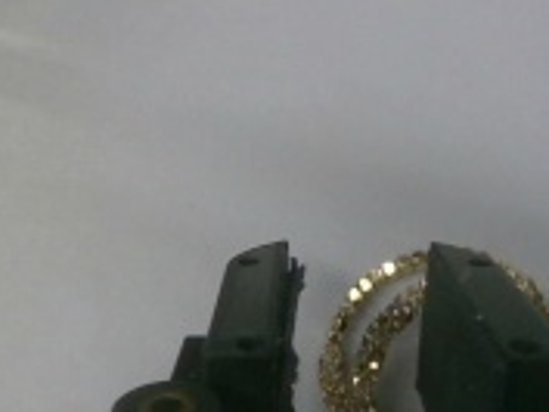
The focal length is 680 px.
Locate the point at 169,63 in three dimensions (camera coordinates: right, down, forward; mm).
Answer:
(-27, -36, 175)

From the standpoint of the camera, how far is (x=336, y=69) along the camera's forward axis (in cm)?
16.3

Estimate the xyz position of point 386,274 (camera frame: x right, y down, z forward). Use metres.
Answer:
(0.022, 0.014, 0.133)

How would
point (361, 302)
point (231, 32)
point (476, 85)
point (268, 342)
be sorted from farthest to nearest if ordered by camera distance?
point (231, 32) > point (476, 85) > point (361, 302) > point (268, 342)

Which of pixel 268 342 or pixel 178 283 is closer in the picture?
pixel 268 342

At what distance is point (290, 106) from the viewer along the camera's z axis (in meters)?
0.160

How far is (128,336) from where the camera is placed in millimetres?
138

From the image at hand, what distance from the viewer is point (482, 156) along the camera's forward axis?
143mm

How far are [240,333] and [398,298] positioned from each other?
0.060m

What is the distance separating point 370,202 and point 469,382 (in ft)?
0.226

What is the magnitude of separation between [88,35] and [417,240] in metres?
0.107

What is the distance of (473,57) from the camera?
157mm

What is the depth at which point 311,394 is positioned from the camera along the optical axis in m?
0.125

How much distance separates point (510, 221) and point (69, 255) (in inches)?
3.74

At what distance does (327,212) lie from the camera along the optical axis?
0.144 metres

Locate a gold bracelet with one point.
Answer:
[367,373]

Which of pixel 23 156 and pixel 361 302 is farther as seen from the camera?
pixel 23 156

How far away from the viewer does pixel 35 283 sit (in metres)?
0.150
